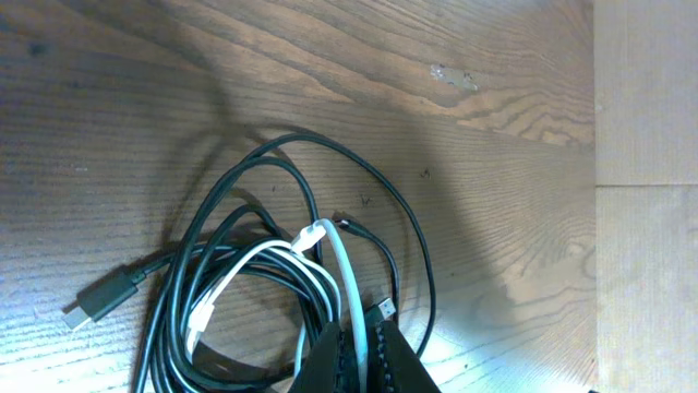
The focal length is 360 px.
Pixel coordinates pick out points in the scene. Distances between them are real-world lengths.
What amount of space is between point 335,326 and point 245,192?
0.463 feet

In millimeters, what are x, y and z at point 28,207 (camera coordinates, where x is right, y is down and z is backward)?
(-131, 4, -141)

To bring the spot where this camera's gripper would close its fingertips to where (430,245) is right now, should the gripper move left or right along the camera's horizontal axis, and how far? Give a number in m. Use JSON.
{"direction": "right", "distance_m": 0.073}

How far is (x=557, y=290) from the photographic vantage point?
1.719ft

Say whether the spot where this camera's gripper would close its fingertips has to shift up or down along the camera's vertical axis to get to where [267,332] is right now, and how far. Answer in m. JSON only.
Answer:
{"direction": "down", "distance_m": 0.050}

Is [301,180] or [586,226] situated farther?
[586,226]

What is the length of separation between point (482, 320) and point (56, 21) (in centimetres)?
43.1

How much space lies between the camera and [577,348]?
1.831ft

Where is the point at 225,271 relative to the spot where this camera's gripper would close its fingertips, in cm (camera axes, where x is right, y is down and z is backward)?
(-6.4, 0.3, -8.3)

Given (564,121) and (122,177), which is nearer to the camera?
(122,177)

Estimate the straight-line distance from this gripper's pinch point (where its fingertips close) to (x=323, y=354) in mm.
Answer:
27

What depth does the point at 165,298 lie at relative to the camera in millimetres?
163

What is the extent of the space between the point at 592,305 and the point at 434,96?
0.497 meters

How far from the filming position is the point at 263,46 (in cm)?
20.9

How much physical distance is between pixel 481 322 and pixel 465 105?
24.3 cm

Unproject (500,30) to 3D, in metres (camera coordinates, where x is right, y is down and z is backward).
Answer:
(0.171, -0.196, -0.410)

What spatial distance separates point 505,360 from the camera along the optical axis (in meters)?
0.439

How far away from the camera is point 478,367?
39.7 cm

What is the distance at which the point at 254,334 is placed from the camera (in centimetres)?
21.3

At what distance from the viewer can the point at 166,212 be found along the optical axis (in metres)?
0.177

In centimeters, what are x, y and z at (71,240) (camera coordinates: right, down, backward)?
(-12.2, 1.8, -15.1)

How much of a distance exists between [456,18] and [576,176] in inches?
14.41

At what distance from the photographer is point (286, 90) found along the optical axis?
221 millimetres

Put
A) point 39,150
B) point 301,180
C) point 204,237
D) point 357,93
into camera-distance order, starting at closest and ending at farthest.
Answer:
point 39,150, point 204,237, point 301,180, point 357,93

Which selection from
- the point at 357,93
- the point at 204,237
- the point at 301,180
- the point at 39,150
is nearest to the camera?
the point at 39,150

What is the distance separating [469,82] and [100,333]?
0.367 meters
